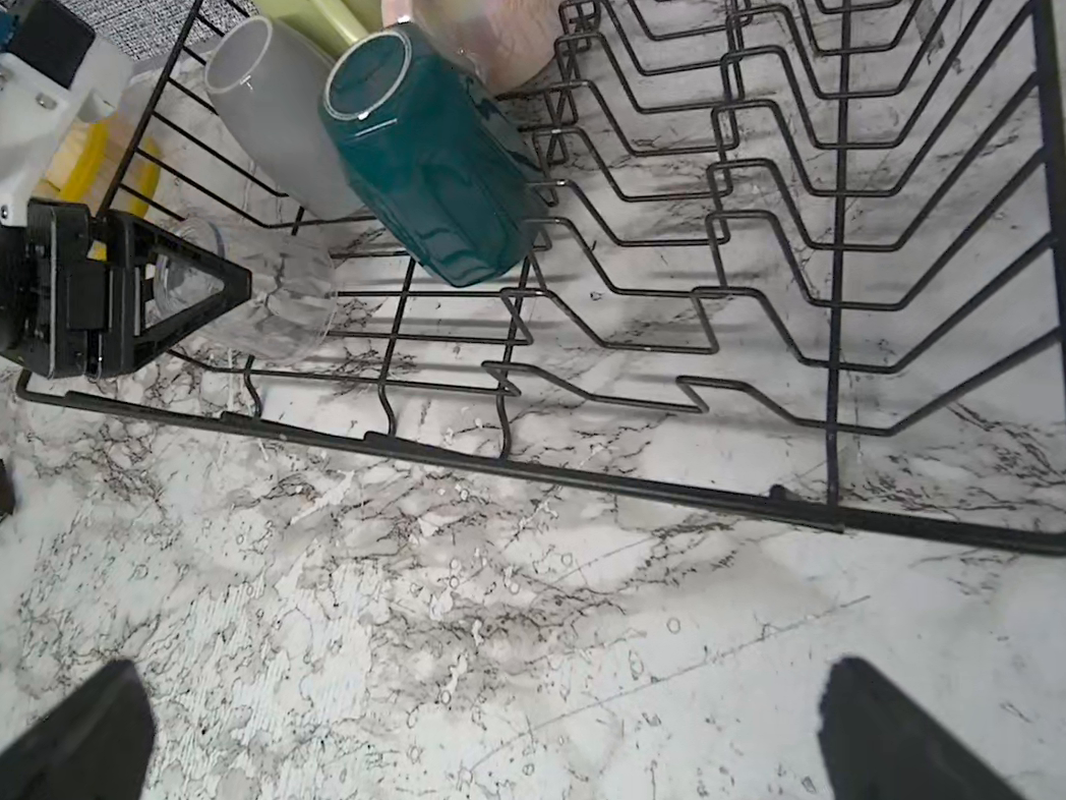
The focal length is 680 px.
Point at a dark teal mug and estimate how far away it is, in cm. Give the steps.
Position in the image: (437, 162)
Edge pixels: (370, 207), (496, 105)
Size in the image = √((496 − 370)² + (207 − 105)²) = 162 px
True size ≈ 7.3 cm
Distance = focal length × true size ÷ size in the image = 680 × 7.3 ÷ 162 = 30.6 cm
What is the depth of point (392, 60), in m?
0.291
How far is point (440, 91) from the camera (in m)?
0.288
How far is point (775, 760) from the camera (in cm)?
25.6
